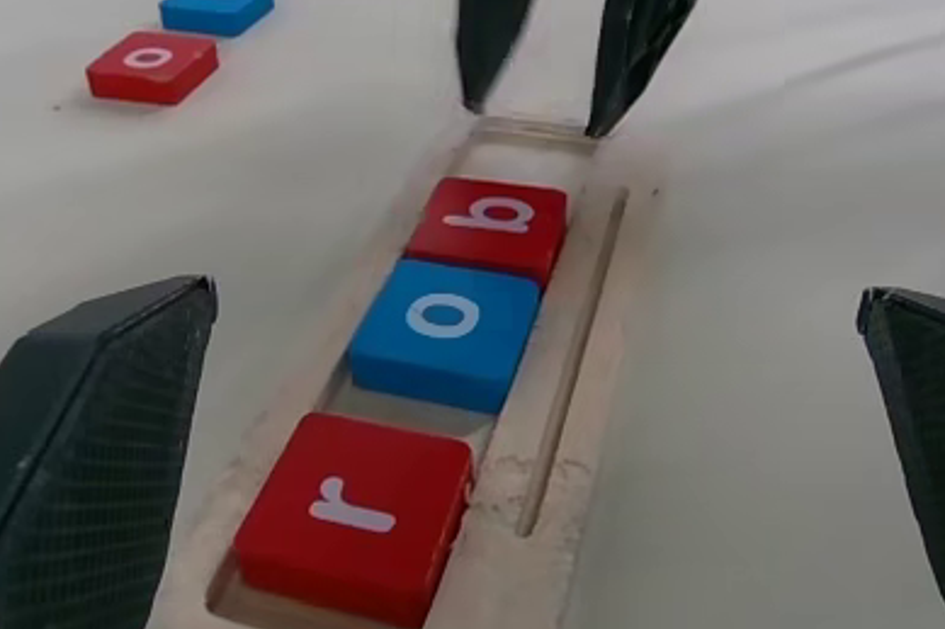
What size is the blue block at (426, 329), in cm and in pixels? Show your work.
True size: about 3.4 cm
Edges: (365, 317), (522, 349)
Size in pixels = sqrt((522 - 365)^2 + (349 - 317)^2) = 160 px
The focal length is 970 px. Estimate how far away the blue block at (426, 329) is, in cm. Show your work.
Distance = focal length * true size / size in pixels = 970 * 3.4 / 160 = 20.6 cm
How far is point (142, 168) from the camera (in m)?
0.272
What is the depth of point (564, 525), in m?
0.163
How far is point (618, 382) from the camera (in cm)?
20.5
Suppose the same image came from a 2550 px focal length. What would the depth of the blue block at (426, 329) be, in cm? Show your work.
Distance = focal length * true size / size in pixels = 2550 * 3.4 / 160 = 54.2 cm
